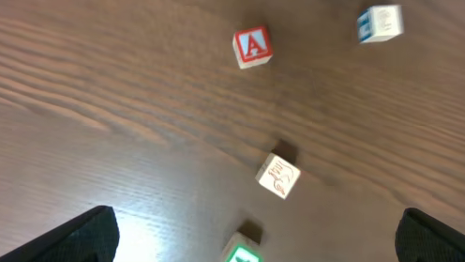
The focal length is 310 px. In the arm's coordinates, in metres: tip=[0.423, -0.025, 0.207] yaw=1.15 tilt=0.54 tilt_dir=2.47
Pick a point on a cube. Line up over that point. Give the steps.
Cube: pixel (253, 49)
Going straight down, the gripper lands at: (221, 161)
Gap right in the image ≈ 0.027 m
Gap up in the image ≈ 0.107 m
Image right, in the arm's axes = (cos(yaw), sin(yaw)) = (cos(1.15), sin(1.15)) = (0.408, 0.913)
Image up, in the arm's axes = (-sin(yaw), cos(yaw)) = (-0.913, 0.408)
Move = gap right × image right + gap up × image up = 0.027 × (0.408, 0.913) + 0.107 × (-0.913, 0.408) = (-0.087, 0.068) m
New position = tip + move = (0.423, -0.025) + (-0.087, 0.068) = (0.336, 0.043) m
Length of the move = √((-0.087)² + 0.068²) = 0.110 m
Lined up before moving (within 0.02 m)? 0.110 ≥ 0.02, so no
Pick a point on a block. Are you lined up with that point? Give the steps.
Block: pixel (380, 20)
Going straight down, the gripper lands at: (221, 161)
Gap right in the image ≈ 0.154 m
Gap up in the image ≈ 0.142 m
Image right, in the arm's axes = (cos(yaw), sin(yaw)) = (cos(1.15), sin(1.15)) = (0.408, 0.913)
Image up, in the arm's axes = (-sin(yaw), cos(yaw)) = (-0.913, 0.408)
Move = gap right × image right + gap up × image up = 0.154 × (0.408, 0.913) + 0.142 × (-0.913, 0.408) = (-0.067, 0.199) m
New position = tip + move = (0.423, -0.025) + (-0.067, 0.199) = (0.356, 0.174) m
Length of the move = √((-0.067)² + 0.199²) = 0.210 m
Lined up (within 0.02 m)? 0.210 ≥ 0.02, so no
